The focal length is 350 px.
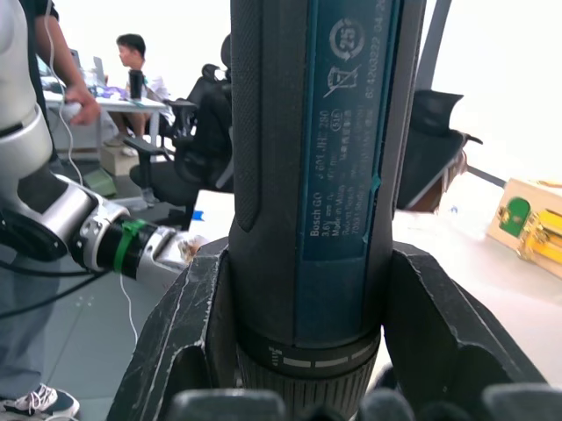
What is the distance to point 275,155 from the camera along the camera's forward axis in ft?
0.209

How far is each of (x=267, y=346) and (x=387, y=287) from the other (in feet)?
0.104

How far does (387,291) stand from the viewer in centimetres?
8.3

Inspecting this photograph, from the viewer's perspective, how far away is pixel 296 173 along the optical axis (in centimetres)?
6.3

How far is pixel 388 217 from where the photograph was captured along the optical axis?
0.071 metres

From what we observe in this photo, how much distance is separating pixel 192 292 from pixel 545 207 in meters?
0.741

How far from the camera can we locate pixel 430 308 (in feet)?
0.211

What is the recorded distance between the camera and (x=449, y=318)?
0.060m

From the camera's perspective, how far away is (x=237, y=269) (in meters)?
0.079

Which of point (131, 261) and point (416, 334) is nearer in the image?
point (416, 334)

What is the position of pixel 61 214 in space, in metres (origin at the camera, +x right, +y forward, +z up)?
(-0.196, 0.300, -0.006)

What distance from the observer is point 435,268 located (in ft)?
0.238

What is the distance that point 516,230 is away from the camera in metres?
0.664

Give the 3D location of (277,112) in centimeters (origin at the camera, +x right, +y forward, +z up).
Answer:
(-0.1, 6.1, 1.7)

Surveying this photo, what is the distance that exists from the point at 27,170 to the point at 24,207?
0.032 m

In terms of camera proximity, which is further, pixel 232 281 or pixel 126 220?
pixel 126 220

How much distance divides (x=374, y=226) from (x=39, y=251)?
339mm

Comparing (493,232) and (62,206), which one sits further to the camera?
(493,232)

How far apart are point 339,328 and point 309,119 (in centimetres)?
4.6

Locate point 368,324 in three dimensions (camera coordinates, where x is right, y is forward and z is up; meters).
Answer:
(0.020, 0.080, -0.027)

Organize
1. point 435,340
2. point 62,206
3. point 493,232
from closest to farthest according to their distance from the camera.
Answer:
point 435,340
point 62,206
point 493,232

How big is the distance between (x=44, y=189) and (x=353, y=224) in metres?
0.318

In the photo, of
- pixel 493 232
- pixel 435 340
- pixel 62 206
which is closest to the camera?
pixel 435 340
